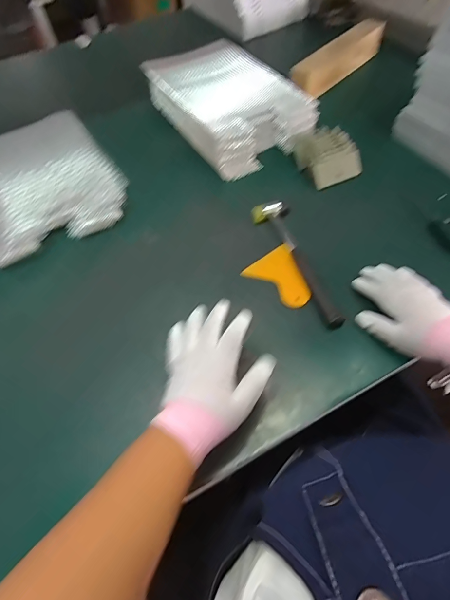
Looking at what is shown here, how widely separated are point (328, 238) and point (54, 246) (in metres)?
0.484

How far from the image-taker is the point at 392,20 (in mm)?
831

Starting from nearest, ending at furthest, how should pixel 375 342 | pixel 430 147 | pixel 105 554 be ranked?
1. pixel 105 554
2. pixel 375 342
3. pixel 430 147

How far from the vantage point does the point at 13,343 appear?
1.710 feet

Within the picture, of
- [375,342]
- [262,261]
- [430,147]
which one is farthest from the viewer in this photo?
[430,147]

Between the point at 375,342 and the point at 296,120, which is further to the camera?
the point at 296,120

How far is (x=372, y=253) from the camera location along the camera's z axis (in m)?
0.630

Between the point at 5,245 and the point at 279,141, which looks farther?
the point at 279,141

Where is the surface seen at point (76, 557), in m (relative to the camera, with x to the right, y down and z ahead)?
(-0.104, 0.179, 0.247)

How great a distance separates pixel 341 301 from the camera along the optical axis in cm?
48.1

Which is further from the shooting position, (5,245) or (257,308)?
(5,245)

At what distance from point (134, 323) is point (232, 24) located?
950 millimetres

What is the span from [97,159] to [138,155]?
0.376 feet

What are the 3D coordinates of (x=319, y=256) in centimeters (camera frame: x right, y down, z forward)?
(18.2, -8.3, 68.2)

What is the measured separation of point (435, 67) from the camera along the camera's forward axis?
1.786 ft

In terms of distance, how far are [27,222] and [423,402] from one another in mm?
658

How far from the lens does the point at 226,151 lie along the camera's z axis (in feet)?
2.025

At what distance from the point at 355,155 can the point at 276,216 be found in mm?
184

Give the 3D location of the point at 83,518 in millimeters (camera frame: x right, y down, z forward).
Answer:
(-111, 171, 277)

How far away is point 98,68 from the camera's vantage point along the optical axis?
93.6cm

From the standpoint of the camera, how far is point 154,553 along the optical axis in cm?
27.5

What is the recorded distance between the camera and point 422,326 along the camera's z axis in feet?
1.383

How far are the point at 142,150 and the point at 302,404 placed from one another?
1.860ft
